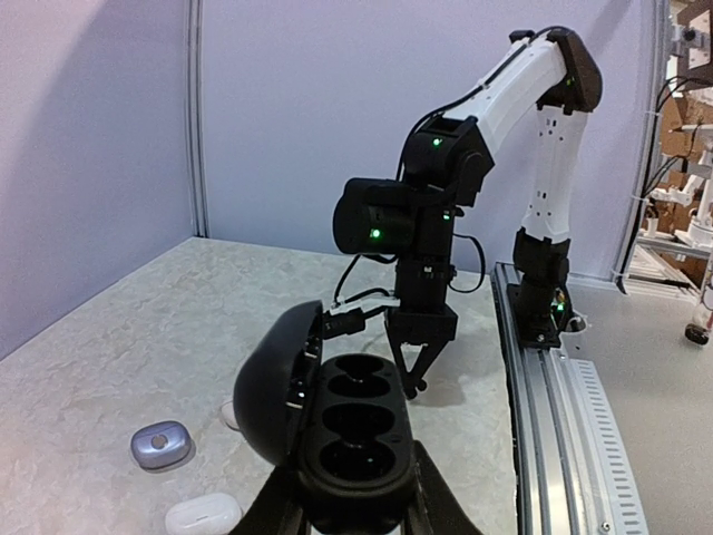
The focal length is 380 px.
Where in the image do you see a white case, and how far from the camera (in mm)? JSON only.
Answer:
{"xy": [203, 515], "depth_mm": 243}

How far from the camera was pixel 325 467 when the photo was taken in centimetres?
6.6

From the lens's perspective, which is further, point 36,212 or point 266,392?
point 36,212

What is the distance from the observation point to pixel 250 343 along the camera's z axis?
1.670 feet

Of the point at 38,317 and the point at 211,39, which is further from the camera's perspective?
the point at 211,39

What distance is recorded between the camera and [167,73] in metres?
0.716

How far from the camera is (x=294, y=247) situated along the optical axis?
905 millimetres

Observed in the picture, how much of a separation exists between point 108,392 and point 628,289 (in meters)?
0.973

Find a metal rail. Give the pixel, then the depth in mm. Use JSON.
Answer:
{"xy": [557, 379], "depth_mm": 441}

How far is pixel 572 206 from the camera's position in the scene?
69.8cm

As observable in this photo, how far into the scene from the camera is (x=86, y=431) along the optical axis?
0.322 m

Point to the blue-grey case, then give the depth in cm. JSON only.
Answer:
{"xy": [159, 444], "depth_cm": 30.3}

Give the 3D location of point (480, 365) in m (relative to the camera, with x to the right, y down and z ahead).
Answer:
(0.171, 0.138, 0.477)

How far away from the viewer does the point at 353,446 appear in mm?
72

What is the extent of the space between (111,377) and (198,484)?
21.3cm

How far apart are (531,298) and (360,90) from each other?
519 millimetres

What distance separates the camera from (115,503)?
25.4cm

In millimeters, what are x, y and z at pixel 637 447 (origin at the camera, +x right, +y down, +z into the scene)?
(330, 215, 317)

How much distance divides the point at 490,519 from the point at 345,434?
0.292 meters

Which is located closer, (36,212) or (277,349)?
(277,349)
